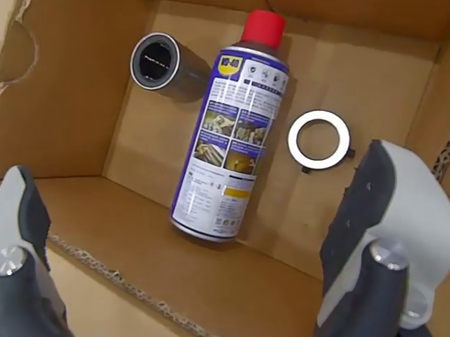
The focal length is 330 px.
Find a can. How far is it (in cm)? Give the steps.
Pixel: (231, 121)
Edges: (200, 240), (270, 12)
Apparent span = √((270 − 200)² + (240 − 12)²) = 239 px
Actual span ≈ 20.0 cm
Depth = focal length × actual span / apparent span = 330 × 20.0 / 239 = 27.6 cm
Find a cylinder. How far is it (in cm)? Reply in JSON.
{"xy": [157, 60], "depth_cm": 30.2}
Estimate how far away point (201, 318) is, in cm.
18.4
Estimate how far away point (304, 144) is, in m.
0.294
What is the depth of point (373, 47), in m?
0.276
